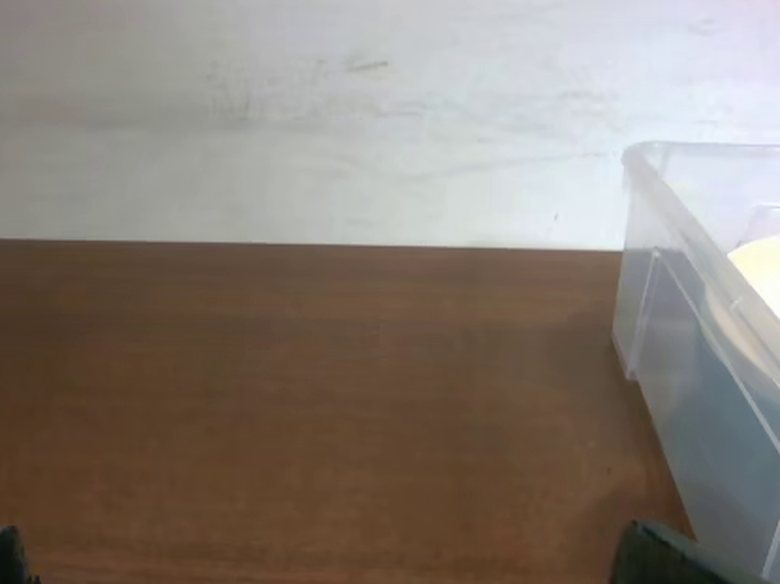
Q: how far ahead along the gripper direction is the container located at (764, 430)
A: 11.6 cm.
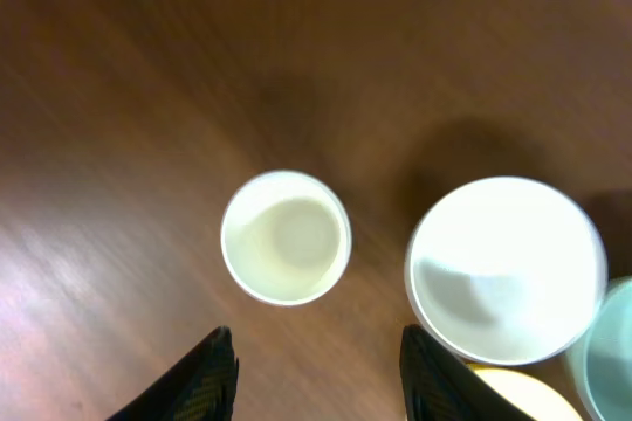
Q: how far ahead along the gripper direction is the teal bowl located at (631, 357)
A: 13.0 cm.
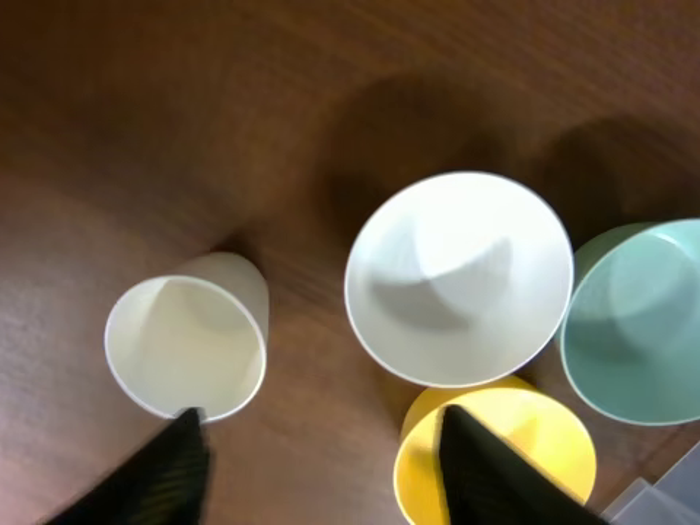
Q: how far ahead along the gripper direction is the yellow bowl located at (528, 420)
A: 16.8 cm.
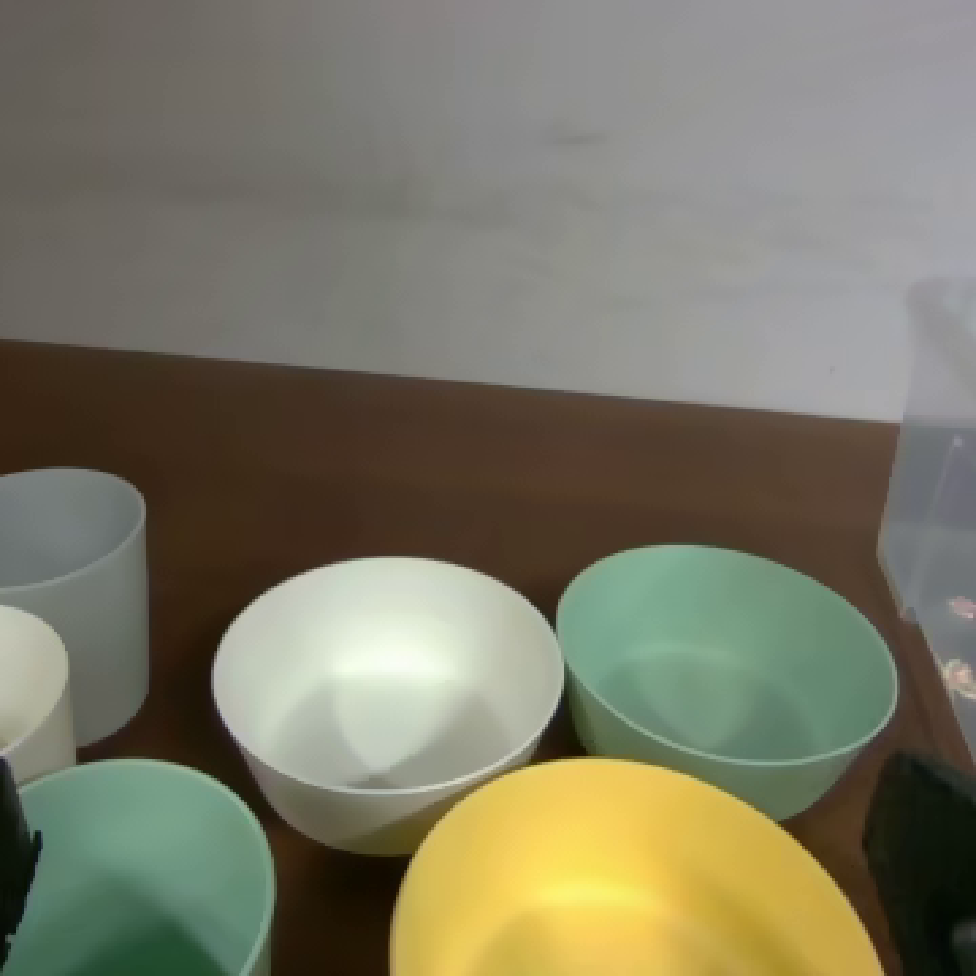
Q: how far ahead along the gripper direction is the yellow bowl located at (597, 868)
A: 11.8 cm.
